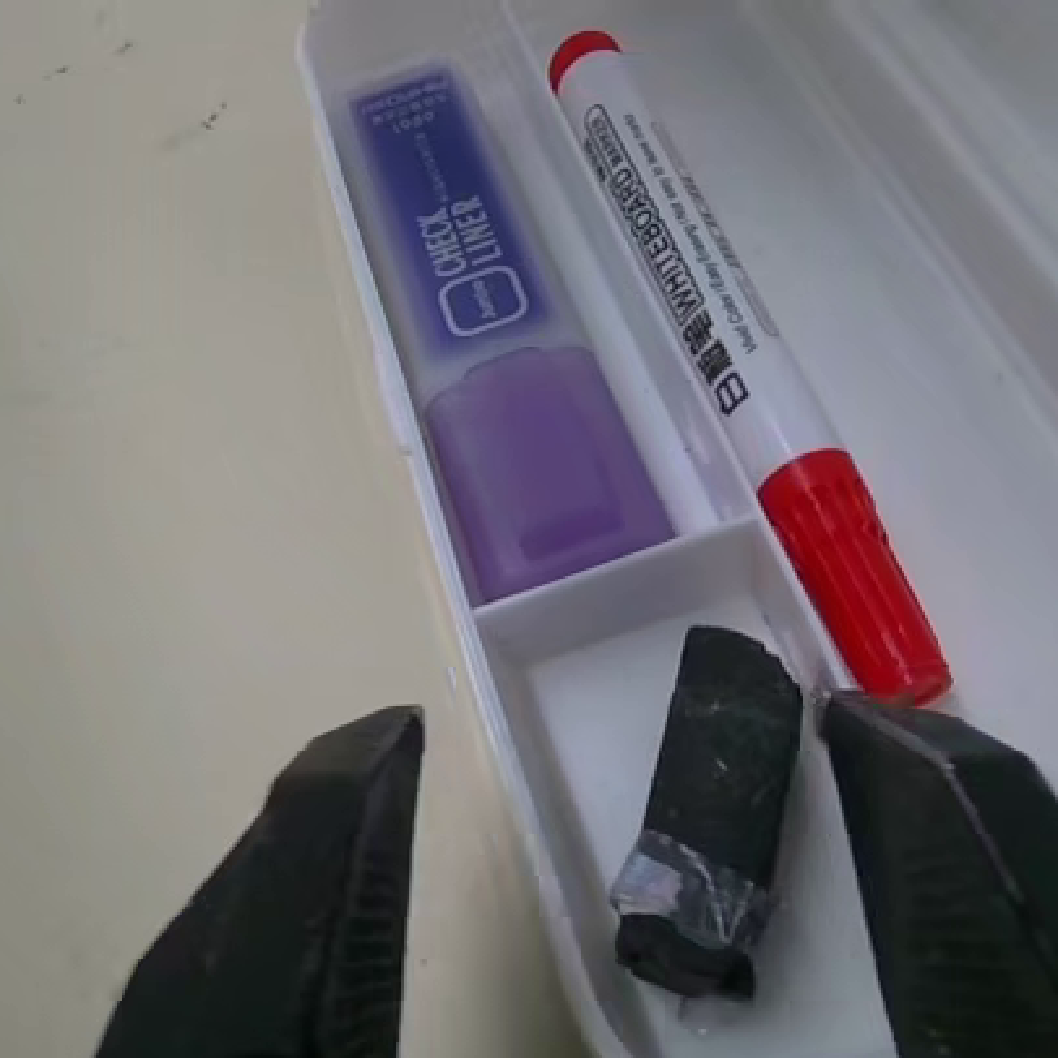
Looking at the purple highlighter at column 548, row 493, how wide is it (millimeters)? 24 mm
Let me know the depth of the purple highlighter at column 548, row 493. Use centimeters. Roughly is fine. 13 cm
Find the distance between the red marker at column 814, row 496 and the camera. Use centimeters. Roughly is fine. 13 cm
